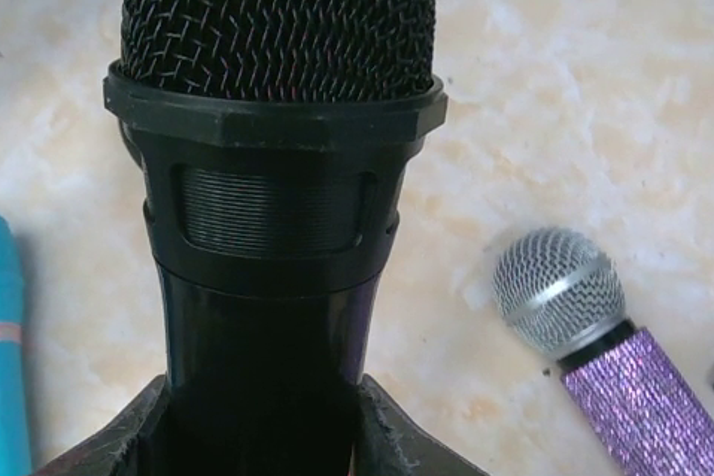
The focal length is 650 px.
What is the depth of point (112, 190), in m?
0.358
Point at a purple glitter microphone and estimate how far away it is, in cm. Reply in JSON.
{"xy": [650, 412], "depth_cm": 25.0}
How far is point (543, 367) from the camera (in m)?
0.299
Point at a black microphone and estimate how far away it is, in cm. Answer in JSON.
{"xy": [272, 223], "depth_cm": 8.9}
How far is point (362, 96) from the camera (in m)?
0.084
